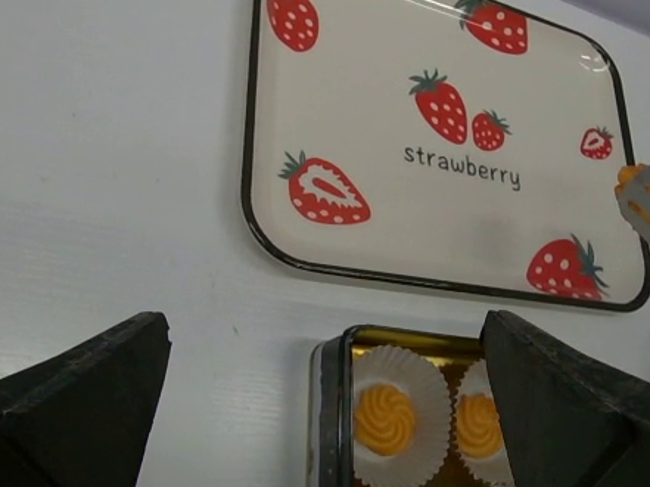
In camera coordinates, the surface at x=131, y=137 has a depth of 14in.
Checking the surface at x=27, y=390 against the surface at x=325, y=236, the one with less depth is the surface at x=27, y=390.
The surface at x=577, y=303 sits 17in from the camera.
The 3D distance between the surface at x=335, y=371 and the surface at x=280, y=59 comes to 9in.
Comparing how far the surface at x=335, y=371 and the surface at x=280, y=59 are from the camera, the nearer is the surface at x=335, y=371.
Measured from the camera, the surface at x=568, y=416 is 4in away.
